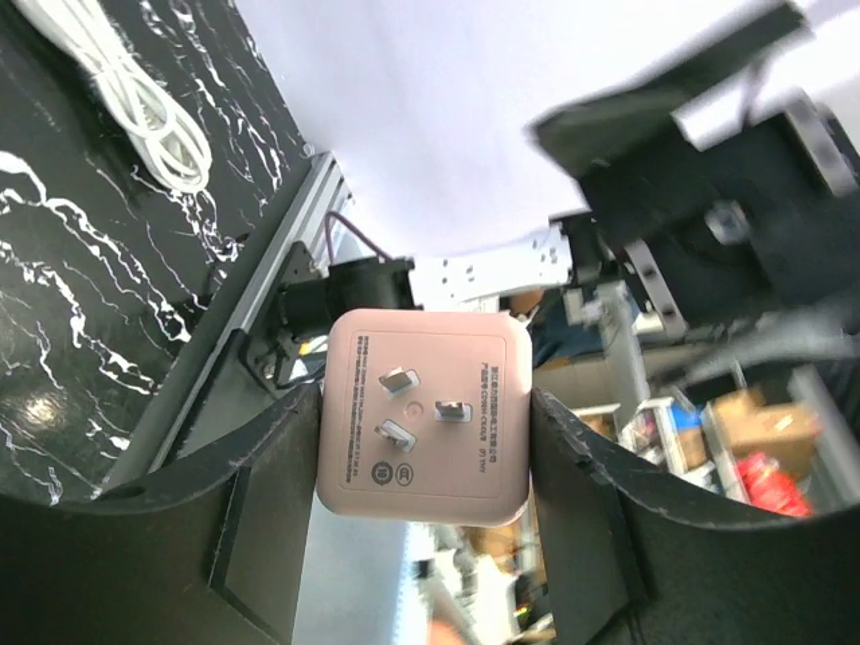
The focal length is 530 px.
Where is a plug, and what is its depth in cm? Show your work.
Pixel: (427, 415)
Opposite edges: (422, 521), (428, 312)
Apparent size = √((428 − 422)² + (521 − 312)²) = 209 px
Actual size ≈ 5.5 cm
Distance from the camera = focal length × actual size ÷ apparent size = 530 × 5.5 ÷ 209 = 13.9 cm
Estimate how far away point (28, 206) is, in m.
0.324
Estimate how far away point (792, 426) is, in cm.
264.2
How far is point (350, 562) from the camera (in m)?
0.625
